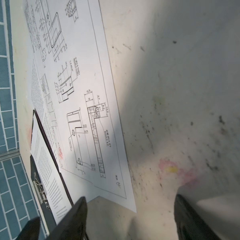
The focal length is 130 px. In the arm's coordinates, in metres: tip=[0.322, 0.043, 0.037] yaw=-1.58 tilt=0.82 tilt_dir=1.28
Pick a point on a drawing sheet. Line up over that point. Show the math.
Drawing sheet: pixel (83, 104)
Where the gripper would land: (148, 185)
Gap right in the image ≈ -0.095 m
Gap up in the image ≈ 0.054 m
Image right, in the arm's axes = (cos(yaw), sin(yaw)) = (cos(-1.58), sin(-1.58)) = (-0.009, -1.000)
Image up, in the arm's axes = (-sin(yaw), cos(yaw)) = (1.000, -0.009)
Move = gap right × image right + gap up × image up = -0.095 × (-0.009, -1.000) + 0.054 × (1.000, -0.009) = (0.055, 0.095) m
Target = tip + move = (0.322, 0.043) + (0.055, 0.095) = (0.377, 0.138) m
Distance to move = √(0.055² + 0.095²) = 0.110 m
Lined up to begin with (within 0.02 m)? 0.110 ≥ 0.02, so no
